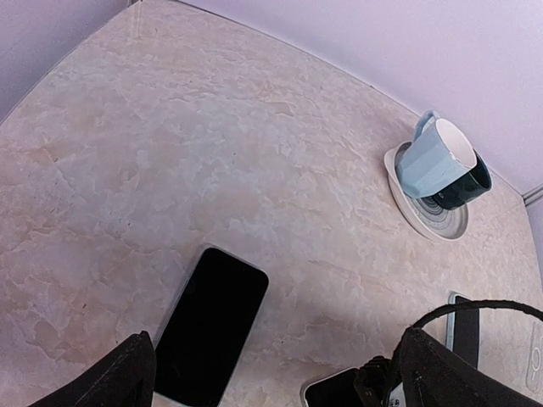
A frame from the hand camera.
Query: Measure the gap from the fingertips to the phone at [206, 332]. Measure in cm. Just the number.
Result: 17.4
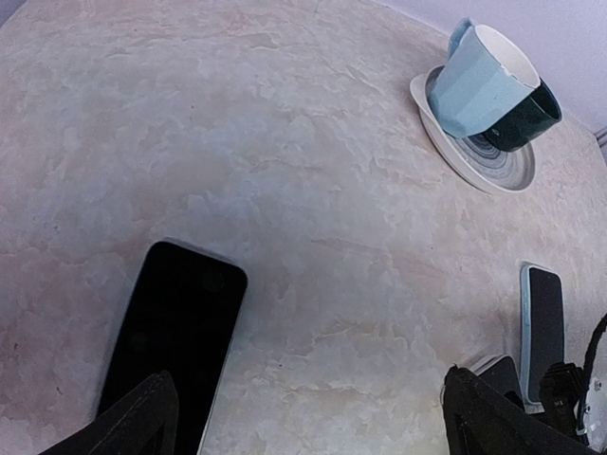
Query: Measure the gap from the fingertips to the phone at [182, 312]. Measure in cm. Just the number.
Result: 13.2
